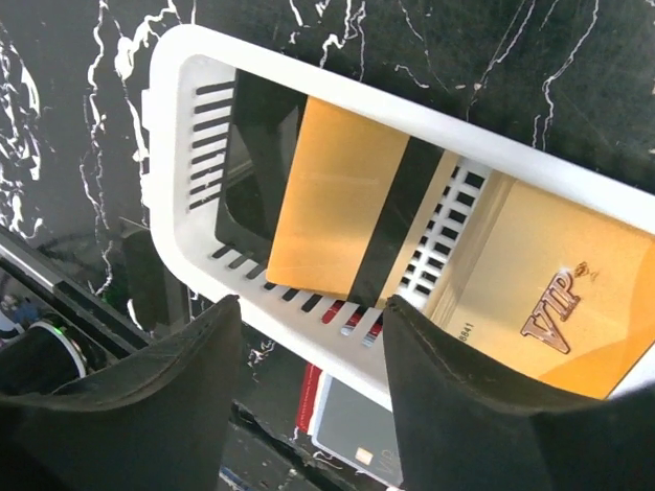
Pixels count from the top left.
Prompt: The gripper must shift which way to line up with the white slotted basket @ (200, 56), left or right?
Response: left

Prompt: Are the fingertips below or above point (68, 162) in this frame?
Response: below

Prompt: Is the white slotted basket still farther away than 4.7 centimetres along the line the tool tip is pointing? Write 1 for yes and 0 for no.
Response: 1

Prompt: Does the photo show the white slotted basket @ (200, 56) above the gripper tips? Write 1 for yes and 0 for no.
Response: 1

